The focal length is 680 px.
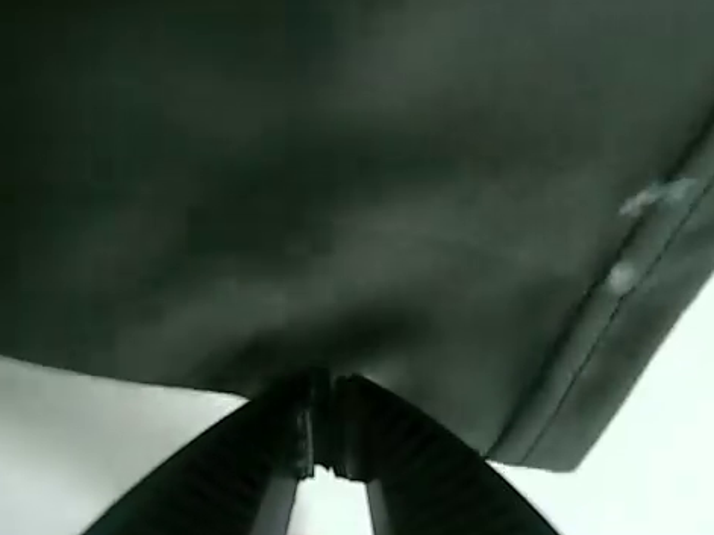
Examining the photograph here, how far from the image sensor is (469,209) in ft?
0.494

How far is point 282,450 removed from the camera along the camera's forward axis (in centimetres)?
11.1

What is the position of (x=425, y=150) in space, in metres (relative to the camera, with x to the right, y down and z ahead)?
(0.014, -0.025, 0.146)

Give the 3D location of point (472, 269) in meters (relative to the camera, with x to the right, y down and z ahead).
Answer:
(0.026, 0.000, 0.155)

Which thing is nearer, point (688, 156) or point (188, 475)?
point (188, 475)

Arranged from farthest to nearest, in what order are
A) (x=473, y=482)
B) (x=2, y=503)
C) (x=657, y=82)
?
(x=2, y=503) → (x=657, y=82) → (x=473, y=482)

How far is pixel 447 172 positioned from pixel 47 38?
8.5 centimetres

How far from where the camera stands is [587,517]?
213 mm

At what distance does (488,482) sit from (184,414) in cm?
12.9

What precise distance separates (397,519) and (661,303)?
0.095 meters

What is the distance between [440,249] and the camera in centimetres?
15.4

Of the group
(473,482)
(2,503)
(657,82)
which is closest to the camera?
(473,482)

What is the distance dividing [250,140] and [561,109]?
0.213ft

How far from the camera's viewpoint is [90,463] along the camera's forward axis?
22.1cm

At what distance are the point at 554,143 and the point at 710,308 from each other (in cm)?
6.4

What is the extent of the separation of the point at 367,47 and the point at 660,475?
0.495 ft

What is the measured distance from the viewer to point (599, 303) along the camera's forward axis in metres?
0.156

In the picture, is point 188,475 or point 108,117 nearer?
point 188,475

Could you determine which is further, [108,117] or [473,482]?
[108,117]

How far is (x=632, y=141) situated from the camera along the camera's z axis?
5.63 inches

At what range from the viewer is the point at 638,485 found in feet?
0.665

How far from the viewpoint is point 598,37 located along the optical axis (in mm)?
133

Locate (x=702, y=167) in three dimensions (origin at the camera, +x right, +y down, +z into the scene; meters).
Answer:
(0.072, -0.021, 0.143)
